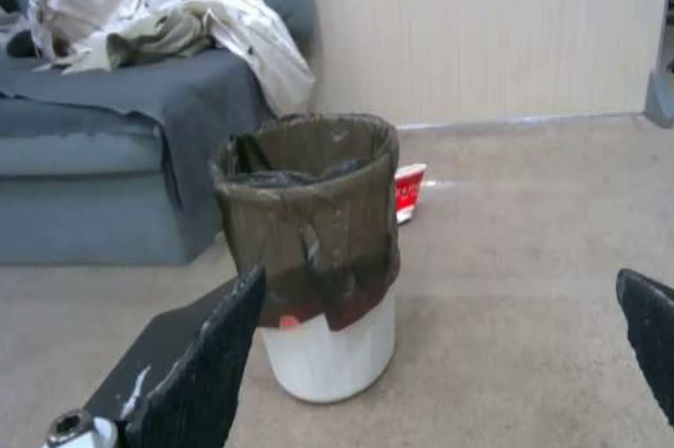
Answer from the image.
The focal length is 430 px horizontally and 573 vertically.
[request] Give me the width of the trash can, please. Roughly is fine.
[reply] Around 204 mm across.
